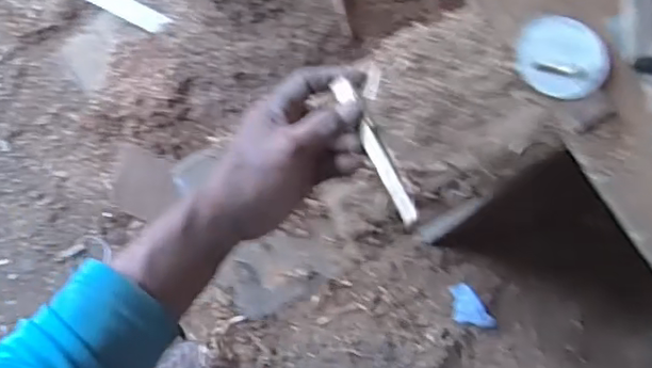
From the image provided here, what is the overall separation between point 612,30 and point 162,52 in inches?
35.15

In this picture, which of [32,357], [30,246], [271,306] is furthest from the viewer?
[30,246]

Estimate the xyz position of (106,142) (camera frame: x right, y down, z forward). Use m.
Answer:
(-0.480, -0.091, 1.393)

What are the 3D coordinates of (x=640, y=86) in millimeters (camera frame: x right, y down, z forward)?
(344, -106, 738)

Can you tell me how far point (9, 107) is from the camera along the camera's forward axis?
141.8cm

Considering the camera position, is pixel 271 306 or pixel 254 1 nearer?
pixel 271 306

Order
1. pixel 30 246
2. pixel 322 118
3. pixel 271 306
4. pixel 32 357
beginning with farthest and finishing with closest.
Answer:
pixel 30 246, pixel 271 306, pixel 322 118, pixel 32 357

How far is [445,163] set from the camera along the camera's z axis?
2.352ft

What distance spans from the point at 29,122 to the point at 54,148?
3.35 inches

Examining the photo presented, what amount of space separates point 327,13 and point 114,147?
0.544 meters

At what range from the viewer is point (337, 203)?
719 mm

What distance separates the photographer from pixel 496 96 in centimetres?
75.1

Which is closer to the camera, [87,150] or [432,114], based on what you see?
[432,114]

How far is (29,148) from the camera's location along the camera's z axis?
140.6 cm

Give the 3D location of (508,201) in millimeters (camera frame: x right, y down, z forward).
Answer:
(409, 39, 1486)

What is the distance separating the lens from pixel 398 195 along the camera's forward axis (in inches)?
17.84

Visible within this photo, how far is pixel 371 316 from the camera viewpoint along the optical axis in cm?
134.8

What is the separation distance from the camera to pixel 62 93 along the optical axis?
1410mm

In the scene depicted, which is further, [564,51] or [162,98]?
[162,98]

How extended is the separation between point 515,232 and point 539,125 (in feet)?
2.553

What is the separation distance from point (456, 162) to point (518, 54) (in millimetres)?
143

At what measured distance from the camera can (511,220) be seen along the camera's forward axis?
148.1 centimetres

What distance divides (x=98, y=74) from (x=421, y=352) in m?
0.911
